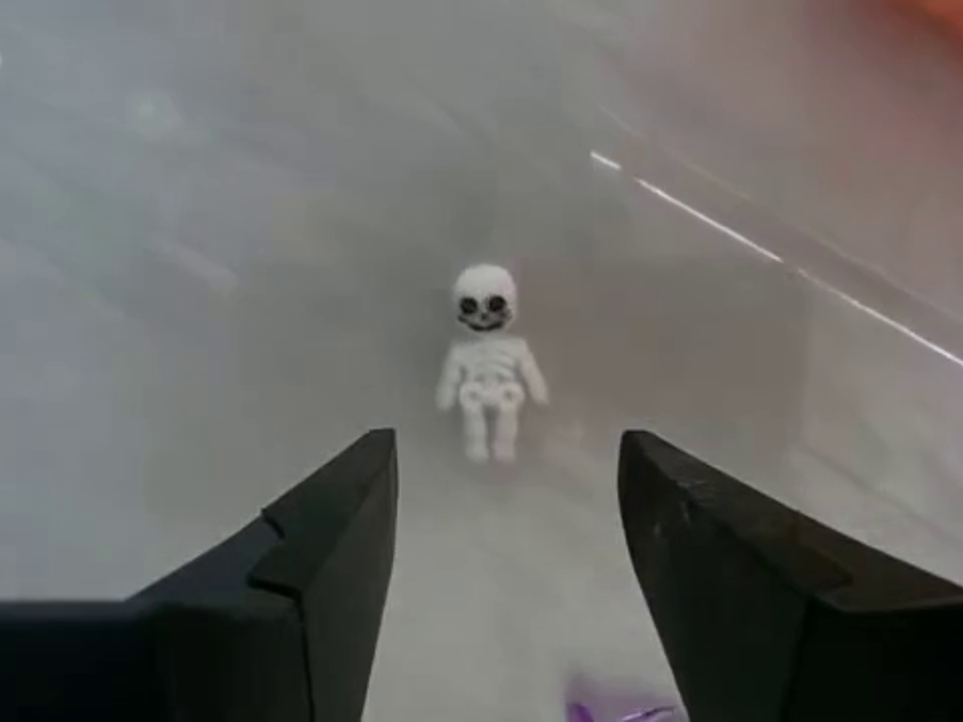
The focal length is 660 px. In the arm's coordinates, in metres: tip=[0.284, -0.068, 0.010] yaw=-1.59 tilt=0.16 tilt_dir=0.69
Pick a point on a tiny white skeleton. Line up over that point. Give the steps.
Tiny white skeleton: at (490, 368)
Where the gripper would land: (528, 430)
Offset right in the image ~ -0.007 m
Offset up in the image ~ 0.013 m
Image right, in the arm's axes = (cos(yaw), sin(yaw)) = (cos(-1.59), sin(-1.59)) = (-0.019, -1.000)
Image up, in the arm's axes = (-sin(yaw), cos(yaw)) = (1.000, -0.019)
Move = offset right * image right + offset up * image up = -0.007 * (-0.019, -1.000) + 0.013 * (1.000, -0.019) = (0.013, 0.007) m
Goal = tip + move = (0.284, -0.068) + (0.013, 0.007) = (0.297, -0.061) m
Length of the move = sqrt(0.013**2 + 0.007**2) = 0.015 m
Lined up to begin with (within 0.02 m)? 0.015 < 0.02, so yes
